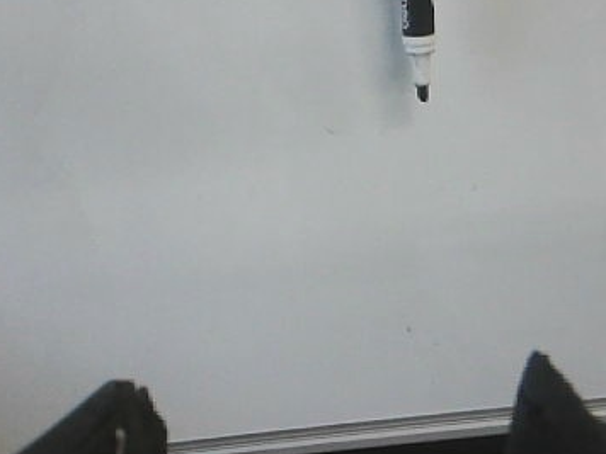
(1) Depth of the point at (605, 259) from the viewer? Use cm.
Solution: approx. 42.9 cm
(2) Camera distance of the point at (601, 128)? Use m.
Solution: approx. 0.397 m
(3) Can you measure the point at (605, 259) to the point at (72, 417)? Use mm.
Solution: approx. 376 mm
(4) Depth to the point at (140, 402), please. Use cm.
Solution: approx. 11.3 cm
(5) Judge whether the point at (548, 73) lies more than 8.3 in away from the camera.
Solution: yep
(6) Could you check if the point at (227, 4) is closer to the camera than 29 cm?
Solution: nope
